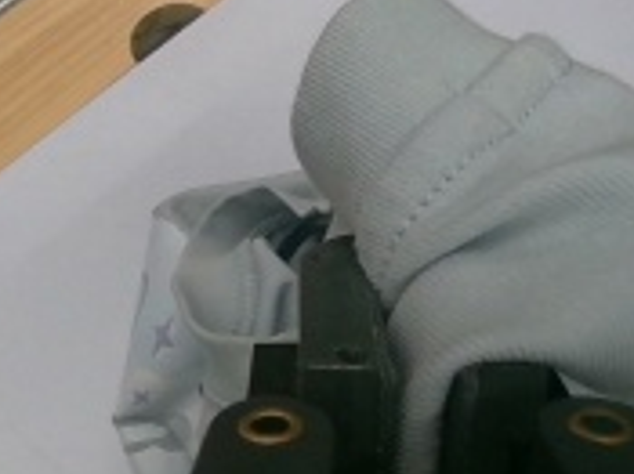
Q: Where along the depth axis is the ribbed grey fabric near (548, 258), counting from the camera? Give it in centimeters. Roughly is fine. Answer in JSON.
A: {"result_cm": 9}
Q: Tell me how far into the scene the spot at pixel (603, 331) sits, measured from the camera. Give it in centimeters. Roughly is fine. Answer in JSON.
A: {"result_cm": 8}
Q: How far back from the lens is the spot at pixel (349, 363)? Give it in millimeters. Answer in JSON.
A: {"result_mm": 80}
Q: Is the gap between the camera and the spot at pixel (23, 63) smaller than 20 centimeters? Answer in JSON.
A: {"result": false}
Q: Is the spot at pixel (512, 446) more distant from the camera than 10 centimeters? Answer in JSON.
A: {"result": false}
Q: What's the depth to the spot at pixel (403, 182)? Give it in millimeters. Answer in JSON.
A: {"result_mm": 93}
